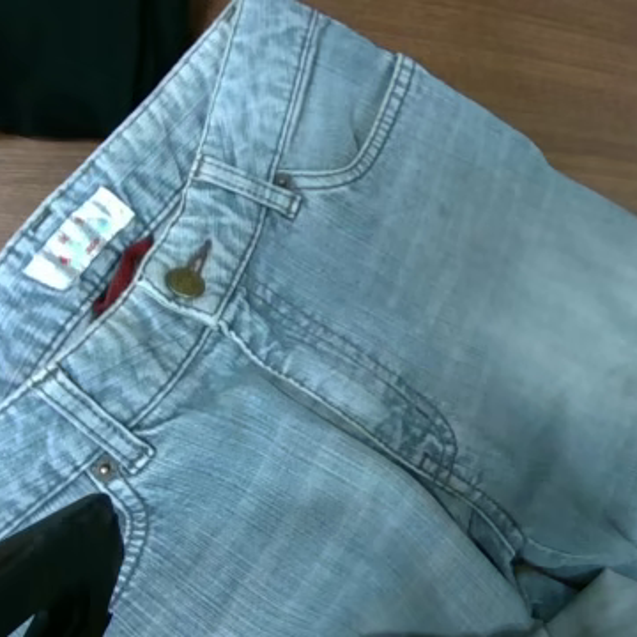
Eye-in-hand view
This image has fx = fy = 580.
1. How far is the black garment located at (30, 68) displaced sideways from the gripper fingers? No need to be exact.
Left by 15 cm.
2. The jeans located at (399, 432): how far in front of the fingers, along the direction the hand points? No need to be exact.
Approximately 16 cm.
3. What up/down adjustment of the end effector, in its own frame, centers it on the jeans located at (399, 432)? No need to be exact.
Down by 11 cm.
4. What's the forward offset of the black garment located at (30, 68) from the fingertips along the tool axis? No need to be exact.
Approximately 18 cm.
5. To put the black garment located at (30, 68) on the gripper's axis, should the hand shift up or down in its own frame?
Up.
